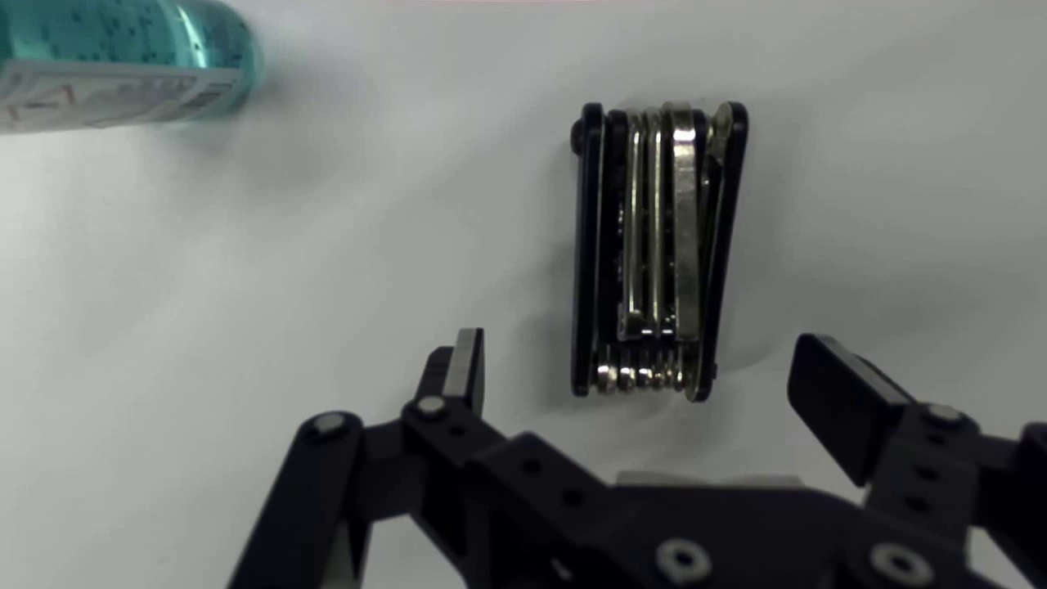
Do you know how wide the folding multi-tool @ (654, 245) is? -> Around 4.3 cm.
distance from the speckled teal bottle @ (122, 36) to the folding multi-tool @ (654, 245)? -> Around 13.1 cm.
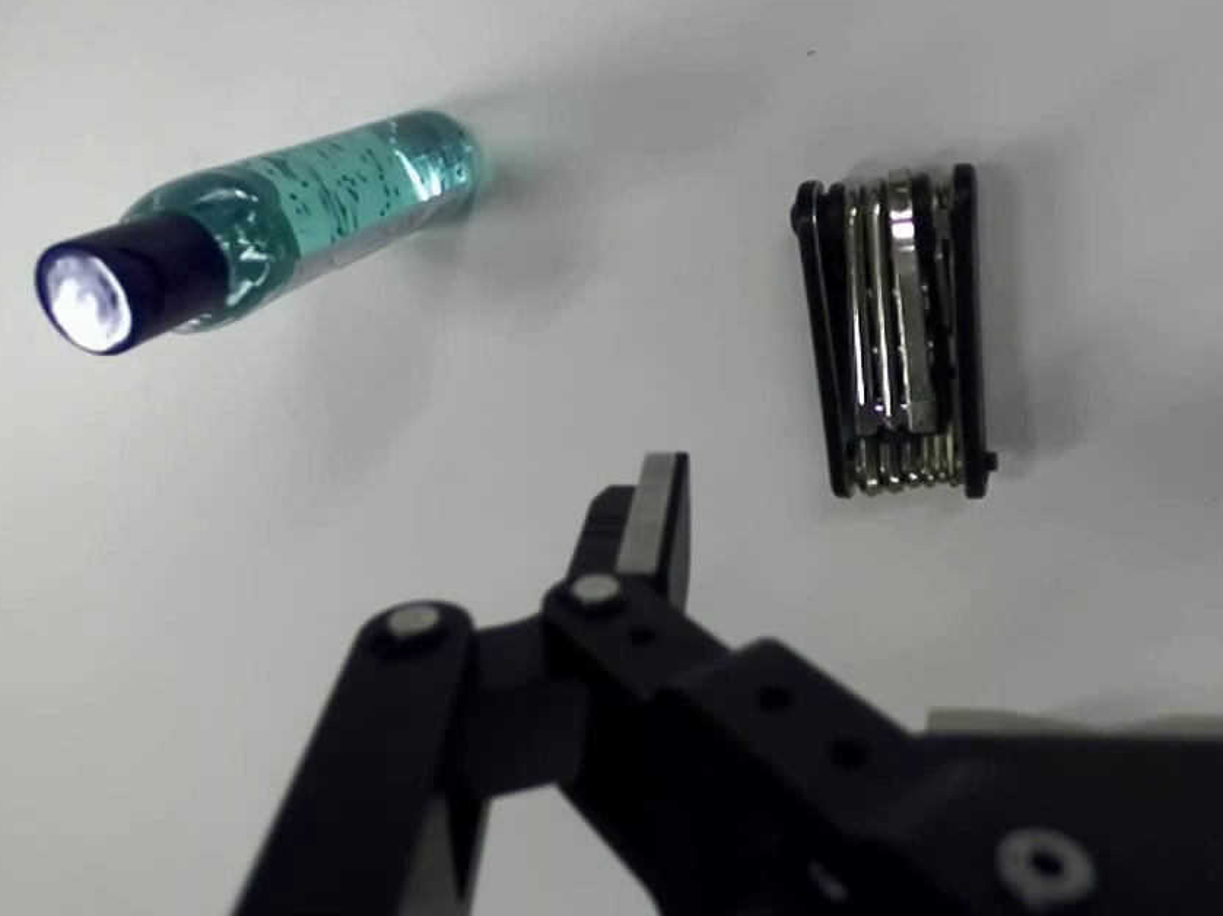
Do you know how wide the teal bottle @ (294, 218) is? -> Around 3.0 cm.
